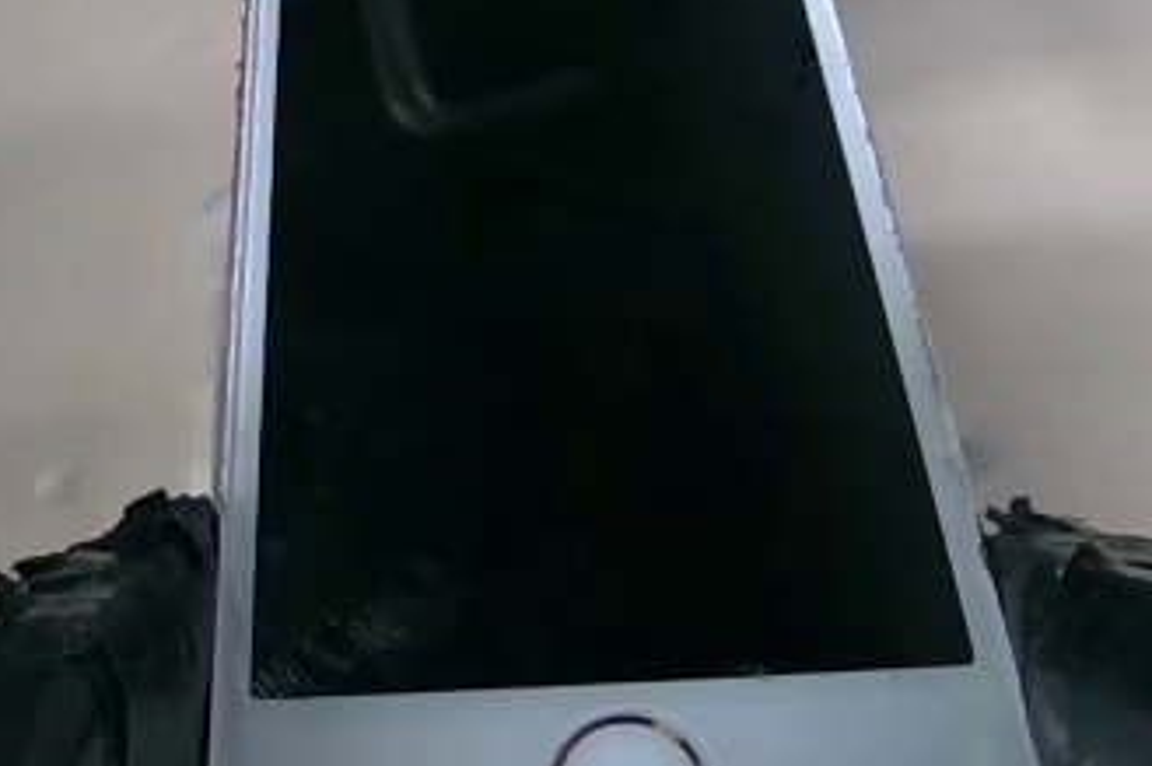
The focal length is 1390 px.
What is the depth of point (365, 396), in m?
0.107
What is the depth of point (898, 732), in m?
0.088
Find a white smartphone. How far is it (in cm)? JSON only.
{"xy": [611, 634], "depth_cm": 9.4}
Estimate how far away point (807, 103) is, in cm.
12.3
